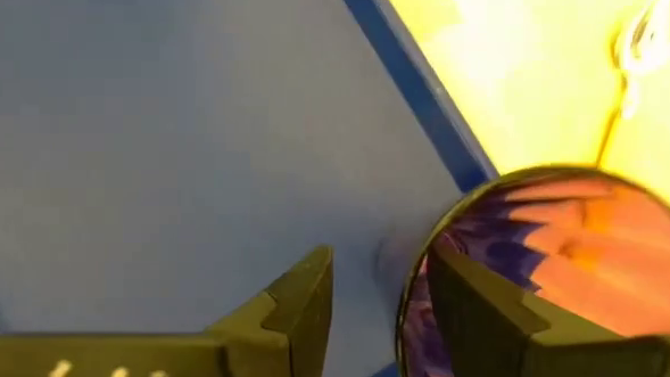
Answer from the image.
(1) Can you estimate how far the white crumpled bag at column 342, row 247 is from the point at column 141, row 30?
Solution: This image doesn't seem to have a white crumpled bag in it.
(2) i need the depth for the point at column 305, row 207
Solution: about 25.0 centimetres
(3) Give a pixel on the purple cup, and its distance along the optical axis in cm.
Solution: column 569, row 271, 25.0 centimetres
